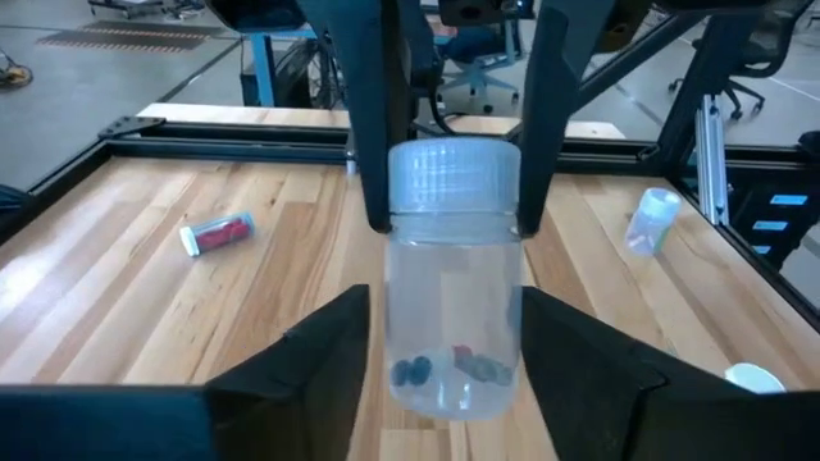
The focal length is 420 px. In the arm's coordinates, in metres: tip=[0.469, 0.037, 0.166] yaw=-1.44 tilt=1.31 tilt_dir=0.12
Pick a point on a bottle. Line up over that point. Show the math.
Bottle: at (455, 295)
Going straight down, the gripper lands at: (450, 306)
Offset right in the image: about -0.001 m
Offset up in the image: about -0.011 m, after correcting for the viewing angle (in raw pixels, the point is above the landing spot)
Image right, in the arm's axes = (cos(yaw), sin(yaw)) = (cos(-1.44), sin(-1.44)) = (0.130, -0.991)
Image up, in the arm's axes = (-sin(yaw), cos(yaw)) = (0.991, 0.130)
Move = offset right * image right + offset up * image up = -0.001 * (0.130, -0.991) + (-0.011) * (0.991, 0.130) = (-0.011, 0.000) m
New position = tip + move = (0.469, 0.037) + (-0.011, 0.000) = (0.458, 0.037) m
Length of the move = sqrt((-0.011)^2 + 0.000^2) = 0.011 m
Lined up to begin with (within 0.02 m)? 0.011 < 0.02, so yes
